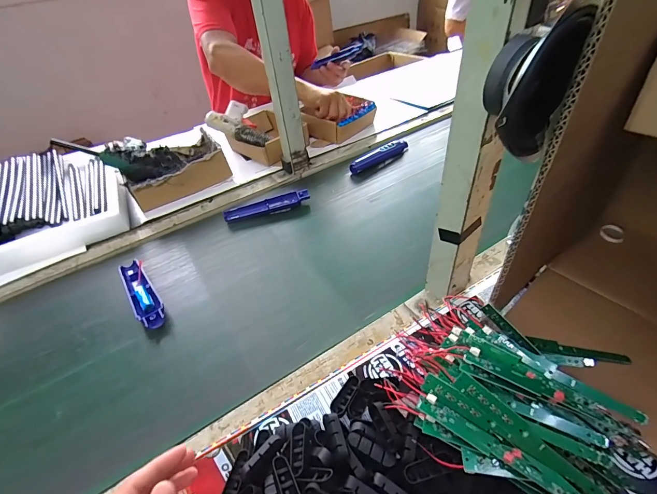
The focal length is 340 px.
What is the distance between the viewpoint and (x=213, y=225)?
691 millimetres

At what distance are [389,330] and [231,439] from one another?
230 millimetres

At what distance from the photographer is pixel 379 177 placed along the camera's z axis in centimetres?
77.6

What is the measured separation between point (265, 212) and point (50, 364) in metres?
0.41

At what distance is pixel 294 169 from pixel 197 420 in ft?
1.75

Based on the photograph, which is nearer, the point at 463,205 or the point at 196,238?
the point at 463,205

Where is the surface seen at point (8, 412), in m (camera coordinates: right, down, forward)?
(-0.410, 0.211, 0.440)

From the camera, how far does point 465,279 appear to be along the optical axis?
1.550 ft

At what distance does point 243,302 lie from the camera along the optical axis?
21.01 inches

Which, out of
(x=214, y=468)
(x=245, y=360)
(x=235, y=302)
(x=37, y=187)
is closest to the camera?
(x=214, y=468)

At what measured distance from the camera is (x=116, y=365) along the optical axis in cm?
47.4

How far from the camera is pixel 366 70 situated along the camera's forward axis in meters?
1.90

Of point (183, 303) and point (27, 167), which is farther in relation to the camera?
point (27, 167)

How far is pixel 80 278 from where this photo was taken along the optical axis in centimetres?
60.1

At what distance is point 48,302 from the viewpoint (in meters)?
0.57

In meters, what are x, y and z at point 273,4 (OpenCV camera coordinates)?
(-0.094, -0.410, 0.582)

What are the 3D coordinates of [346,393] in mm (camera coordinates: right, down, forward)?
(21, 166, 390)

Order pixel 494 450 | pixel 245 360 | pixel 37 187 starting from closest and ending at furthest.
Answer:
pixel 494 450
pixel 245 360
pixel 37 187

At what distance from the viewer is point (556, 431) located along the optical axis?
0.31 meters

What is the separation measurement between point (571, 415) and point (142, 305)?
557 millimetres

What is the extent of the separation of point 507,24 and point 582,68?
0.212ft

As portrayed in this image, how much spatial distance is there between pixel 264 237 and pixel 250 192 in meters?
0.16
